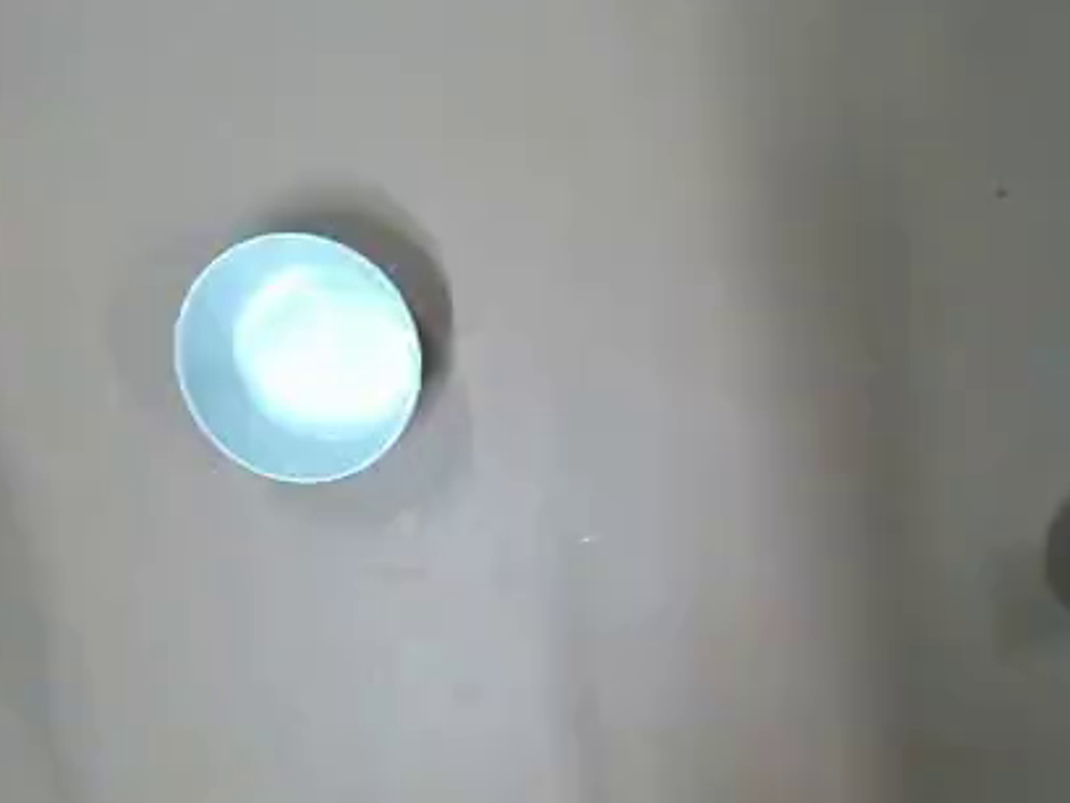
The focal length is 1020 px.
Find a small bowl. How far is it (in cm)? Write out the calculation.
Location: (299, 351)
Edges: (299, 234), (299, 482)
Size in pixels = 482 − 234 = 248 px
Real size ≈ 12.3 cm
Depth = focal length × real size ÷ size in pixels = 1020 × 12.3 ÷ 248 = 50.6 cm
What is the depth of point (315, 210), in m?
0.515
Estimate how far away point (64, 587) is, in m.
0.568
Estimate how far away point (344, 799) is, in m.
0.593
